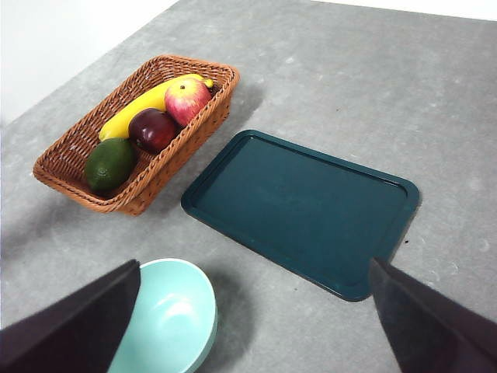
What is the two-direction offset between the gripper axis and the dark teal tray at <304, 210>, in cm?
5.9 cm to the right, then 10.9 cm down
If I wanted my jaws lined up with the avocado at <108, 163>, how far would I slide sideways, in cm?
19.8 cm to the left
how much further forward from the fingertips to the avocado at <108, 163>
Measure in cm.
35.0 cm
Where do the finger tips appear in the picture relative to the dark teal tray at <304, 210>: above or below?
below
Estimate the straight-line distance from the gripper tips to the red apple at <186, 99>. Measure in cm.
41.7 cm
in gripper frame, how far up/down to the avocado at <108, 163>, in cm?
7.2 cm down
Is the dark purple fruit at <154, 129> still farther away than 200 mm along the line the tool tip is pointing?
yep
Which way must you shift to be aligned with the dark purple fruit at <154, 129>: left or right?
left
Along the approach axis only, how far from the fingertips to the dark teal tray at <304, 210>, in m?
0.277 m
